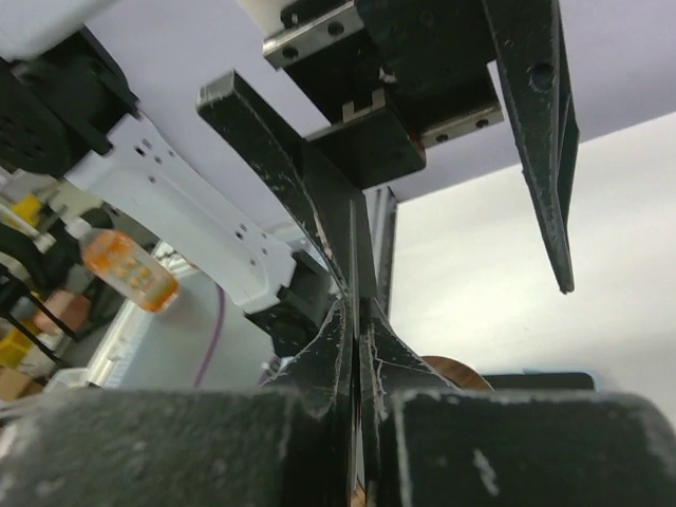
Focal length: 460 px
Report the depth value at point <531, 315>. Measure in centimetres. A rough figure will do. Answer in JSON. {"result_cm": 45}
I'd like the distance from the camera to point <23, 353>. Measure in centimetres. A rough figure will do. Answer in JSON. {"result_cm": 272}
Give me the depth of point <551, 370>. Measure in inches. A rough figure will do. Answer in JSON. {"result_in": 16}
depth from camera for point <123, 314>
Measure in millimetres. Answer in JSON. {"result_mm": 923}
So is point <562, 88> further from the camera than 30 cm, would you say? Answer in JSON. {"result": false}
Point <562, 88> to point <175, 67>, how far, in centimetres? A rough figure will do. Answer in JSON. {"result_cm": 60}
